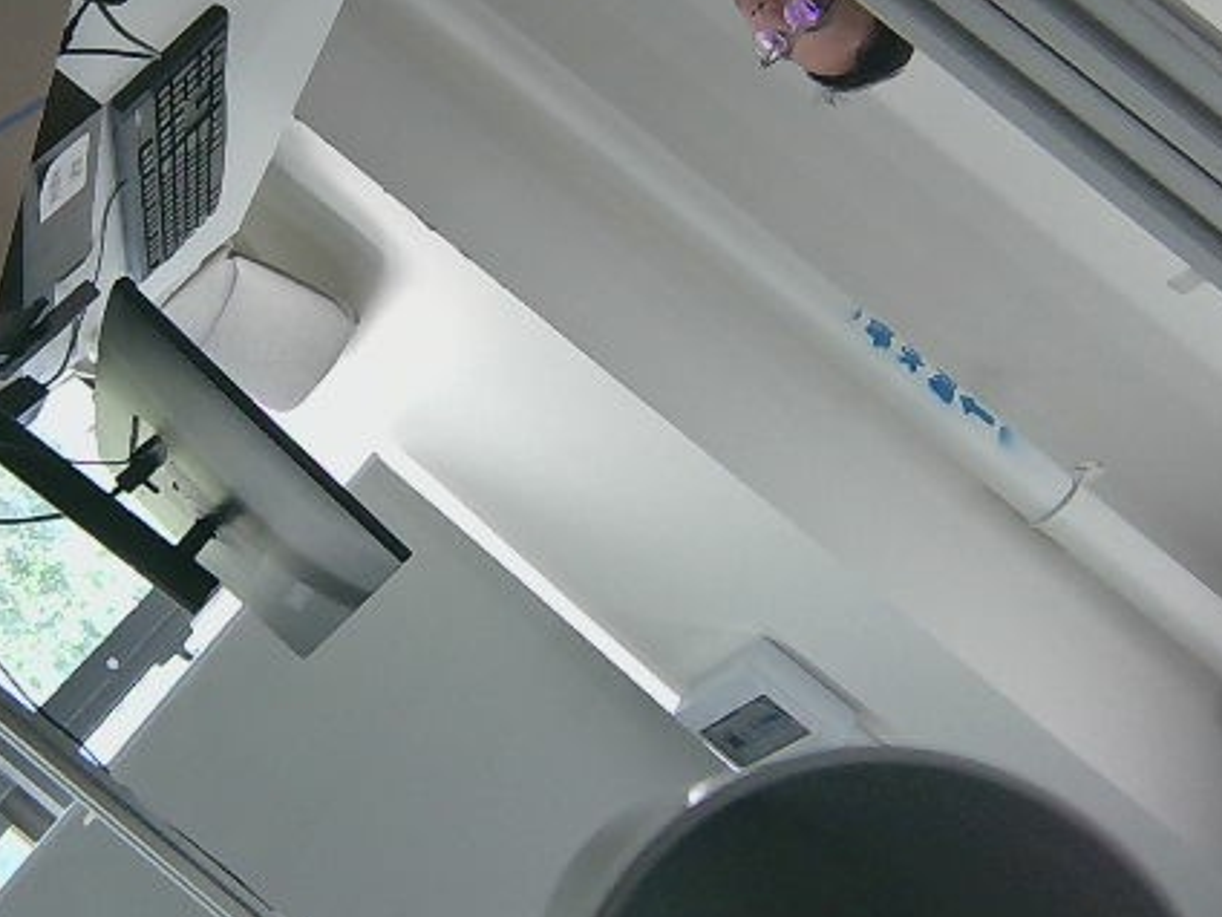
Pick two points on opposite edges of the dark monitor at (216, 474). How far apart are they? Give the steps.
Real size ≈ 30.8 cm
Edge pixels: (99, 360), (353, 606)
Apparent size = sqrt((353 - 99)^2 + (606 - 360)^2) = 354 px
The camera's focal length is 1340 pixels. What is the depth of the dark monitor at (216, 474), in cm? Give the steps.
Distance = focal length * real size / apparent size = 1340 * 30.8 / 354 = 116.6 cm
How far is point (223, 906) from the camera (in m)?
1.31
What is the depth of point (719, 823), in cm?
19.0
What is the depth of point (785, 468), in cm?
242.9
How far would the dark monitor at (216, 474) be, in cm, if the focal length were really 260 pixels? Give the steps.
Distance = focal length * real size / apparent size = 260 * 30.8 / 354 = 22.6 cm
